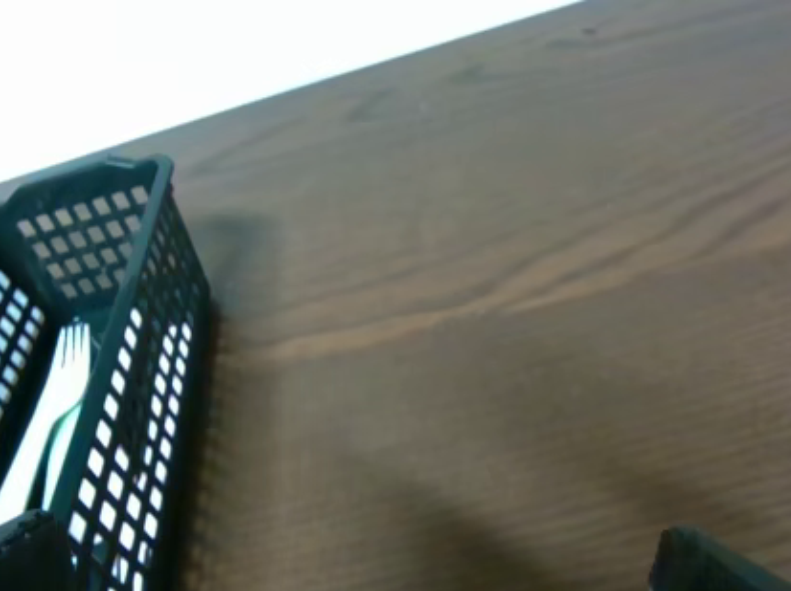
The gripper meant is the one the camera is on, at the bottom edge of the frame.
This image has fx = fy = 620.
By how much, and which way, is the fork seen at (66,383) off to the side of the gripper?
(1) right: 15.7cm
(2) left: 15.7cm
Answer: 2
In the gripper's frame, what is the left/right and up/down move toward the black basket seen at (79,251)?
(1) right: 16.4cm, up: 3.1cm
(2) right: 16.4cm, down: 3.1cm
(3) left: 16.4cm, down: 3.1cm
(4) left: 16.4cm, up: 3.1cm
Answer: 3
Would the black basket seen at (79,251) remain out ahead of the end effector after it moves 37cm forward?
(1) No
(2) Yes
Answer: 1
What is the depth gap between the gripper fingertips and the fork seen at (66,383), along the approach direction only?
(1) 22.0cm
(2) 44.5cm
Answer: 1
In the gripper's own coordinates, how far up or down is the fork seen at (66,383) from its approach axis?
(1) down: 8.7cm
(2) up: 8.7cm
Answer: 1
